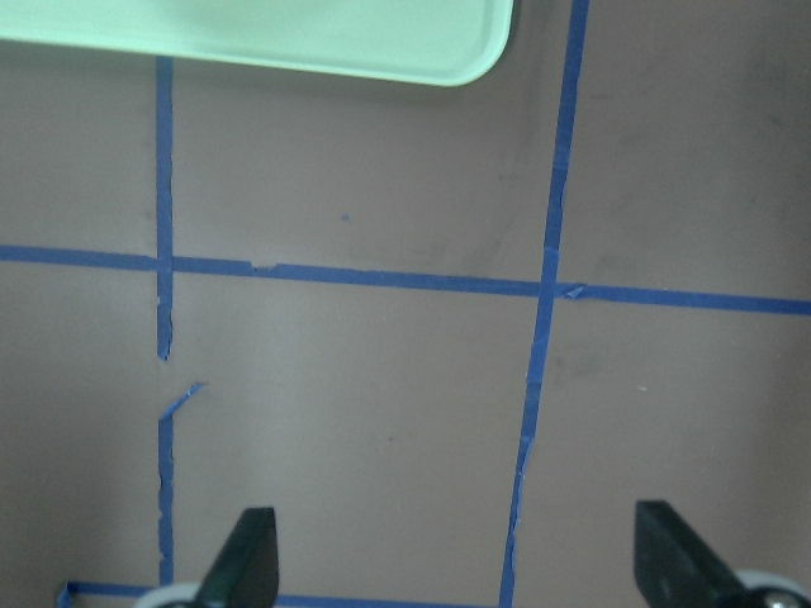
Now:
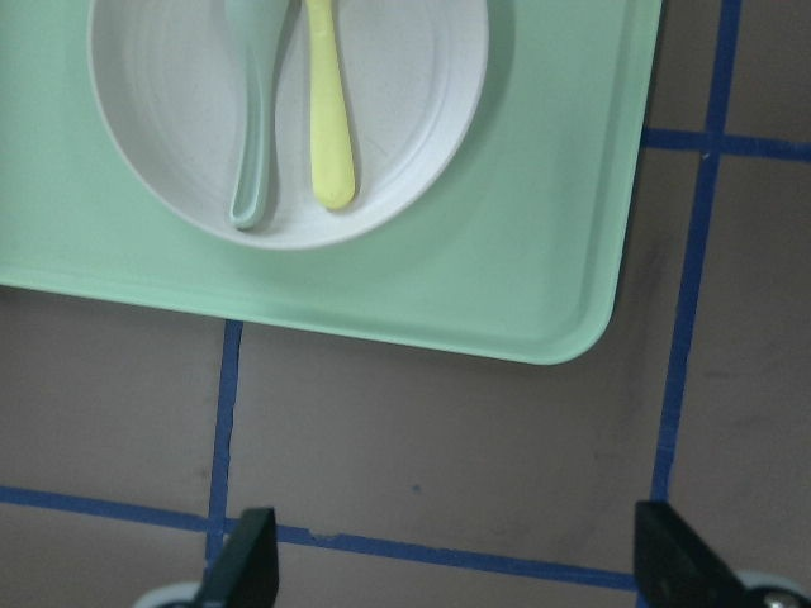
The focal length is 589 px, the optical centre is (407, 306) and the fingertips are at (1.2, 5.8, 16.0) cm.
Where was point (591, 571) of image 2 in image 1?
[498, 282]
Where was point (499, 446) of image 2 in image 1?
[416, 172]
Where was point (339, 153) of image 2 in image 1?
out of view
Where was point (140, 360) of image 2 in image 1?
[77, 108]
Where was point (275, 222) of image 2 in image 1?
out of view
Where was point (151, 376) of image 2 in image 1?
[89, 124]
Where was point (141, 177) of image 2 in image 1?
out of view
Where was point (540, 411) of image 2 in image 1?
[450, 136]
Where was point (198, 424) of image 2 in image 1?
[139, 169]
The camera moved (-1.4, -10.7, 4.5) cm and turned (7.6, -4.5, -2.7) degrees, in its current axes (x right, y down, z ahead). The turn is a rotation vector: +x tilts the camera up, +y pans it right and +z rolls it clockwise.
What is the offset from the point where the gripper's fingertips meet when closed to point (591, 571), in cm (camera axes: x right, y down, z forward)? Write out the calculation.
Match in image 1: (498, 282)
Lens distortion: small
Corrected for the turn = (498, 282) rotated by (-7.6, 4.5, 2.7) degrees = (546, 366)
Disparity in y = 366 − 571 = -205 px
Pixels from centre = 366 − 306 = 60 px
Depth = (focal length × move down − pixels from centre × move ahead) / disparity = (589 × (-10.7) − 60 × 4.5) / (-205) = (-6302.3 − 270) / (-205) = -6572.3 / (-205) = 32.1 cm
Right of the camera = (x − centre x) × depth / focal length = (591 − 407) × 32.1 / 589 = 10.0 cm
Down from the camera = (y − centre y) × depth / focal length = (571 − 306) × 32.1 / 589 = 14.4 cm
From the fingertips = (right, down, depth) − fingertips = (10.0, 14.4, 32.1) − (1.2, 5.8, 16.0) = (8.8, 8.6, 16.1) cm
If I closed now, would that point be between the fingertips? no
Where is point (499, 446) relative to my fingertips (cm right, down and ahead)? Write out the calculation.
Match in image 1: (416, 172)
Lens distortion: small
Corrected for the turn = (416, 172) rotated by (-7.6, 4.5, 2.7) degrees = (466, 253)
Disparity in y = 253 − 446 = -193 px
Pixels from centre = 253 − 306 = -53 px
Depth = (focal length × move down − pixels from centre × move ahead) / disparity = (589 × (-10.7) − (-53) × 4.5) / (-193) = (-6302.3 − (-238.5)) / (-193) = -6063.8 / (-193) = 31.4 cm
Right of the camera = (x − centre x) × depth / focal length = (499 − 407) × 31.4 / 589 = 4.9 cm
Down from the camera = (y − centre y) × depth / focal length = (446 − 306) × 31.4 / 589 = 7.5 cm
From the fingertips = (right, down, depth) − fingertips = (4.9, 7.5, 31.4) − (1.2, 5.8, 16.0) = (3.7, 1.7, 15.4) cm
If I closed now, would that point be between the fingertips? no
